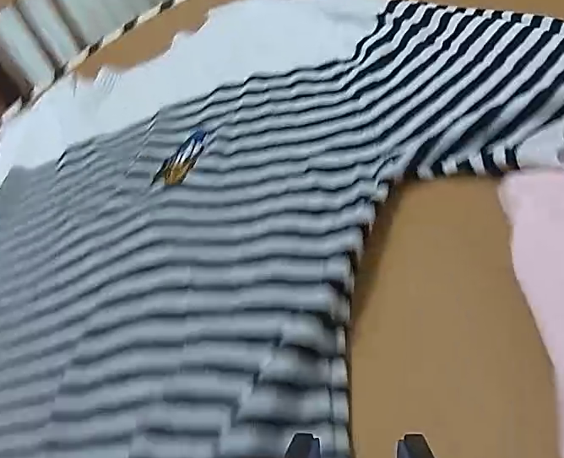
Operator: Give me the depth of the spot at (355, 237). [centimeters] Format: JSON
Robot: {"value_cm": 27}
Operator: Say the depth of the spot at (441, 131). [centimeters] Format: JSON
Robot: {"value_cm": 29}
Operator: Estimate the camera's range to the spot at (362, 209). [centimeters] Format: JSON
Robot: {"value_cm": 27}
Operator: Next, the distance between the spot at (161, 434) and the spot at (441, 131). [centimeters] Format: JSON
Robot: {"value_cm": 18}
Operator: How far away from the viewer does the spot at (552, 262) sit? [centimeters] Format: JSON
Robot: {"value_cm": 21}
